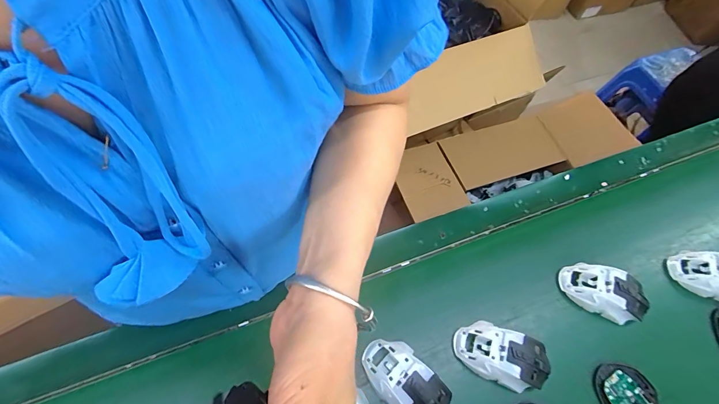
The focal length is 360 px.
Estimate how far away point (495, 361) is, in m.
0.427
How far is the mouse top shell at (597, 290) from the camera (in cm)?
49.1
